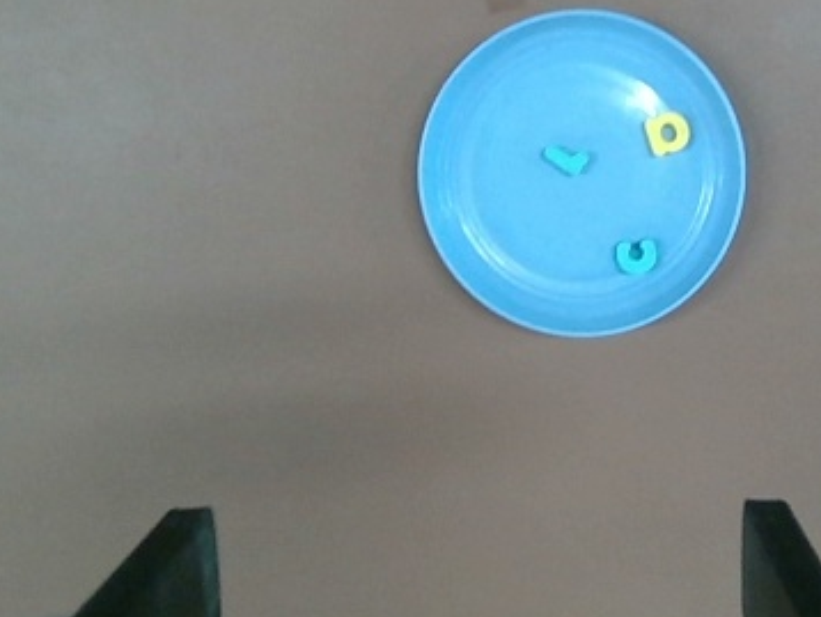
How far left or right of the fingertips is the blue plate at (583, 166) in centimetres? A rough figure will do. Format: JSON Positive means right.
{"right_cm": 4}
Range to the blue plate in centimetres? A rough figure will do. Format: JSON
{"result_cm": 55}
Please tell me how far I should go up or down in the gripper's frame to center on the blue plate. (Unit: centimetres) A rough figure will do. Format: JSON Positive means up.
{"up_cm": 4}
